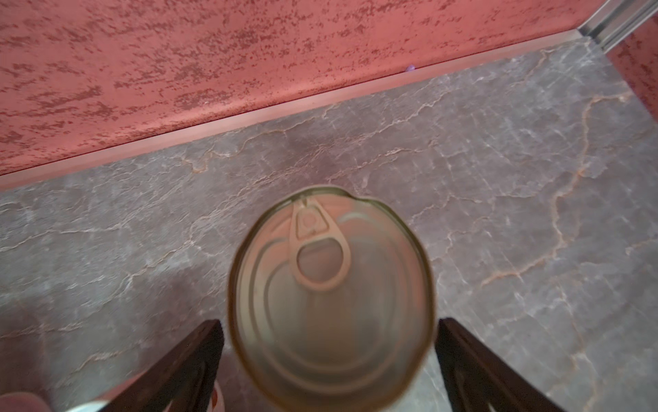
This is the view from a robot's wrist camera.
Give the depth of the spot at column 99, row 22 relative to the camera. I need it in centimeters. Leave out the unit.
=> 15.2
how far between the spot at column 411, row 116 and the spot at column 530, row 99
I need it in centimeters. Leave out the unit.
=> 12.2
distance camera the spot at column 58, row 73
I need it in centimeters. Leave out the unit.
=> 17.3
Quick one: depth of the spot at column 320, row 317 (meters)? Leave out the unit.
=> 0.081
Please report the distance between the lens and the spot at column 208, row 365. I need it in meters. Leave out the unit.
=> 0.088
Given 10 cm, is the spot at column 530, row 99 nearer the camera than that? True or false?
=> False.
